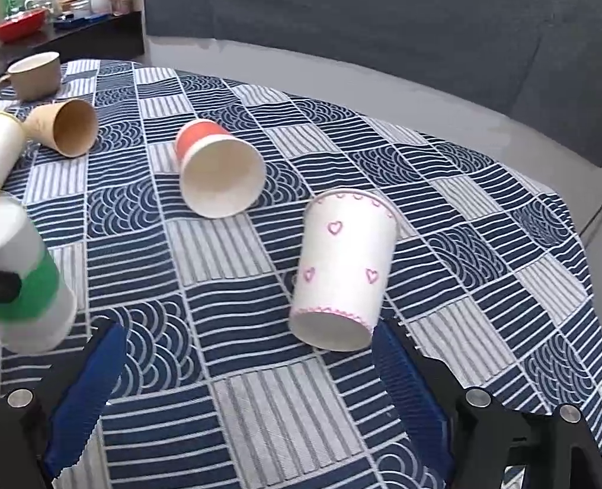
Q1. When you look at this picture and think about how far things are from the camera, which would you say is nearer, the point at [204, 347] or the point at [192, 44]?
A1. The point at [204, 347] is in front.

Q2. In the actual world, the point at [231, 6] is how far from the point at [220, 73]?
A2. Close to 17.9 centimeters.

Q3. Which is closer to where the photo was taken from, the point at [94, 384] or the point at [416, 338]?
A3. It's the point at [94, 384].

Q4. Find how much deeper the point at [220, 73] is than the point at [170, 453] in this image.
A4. It's 64.2 centimeters deeper.

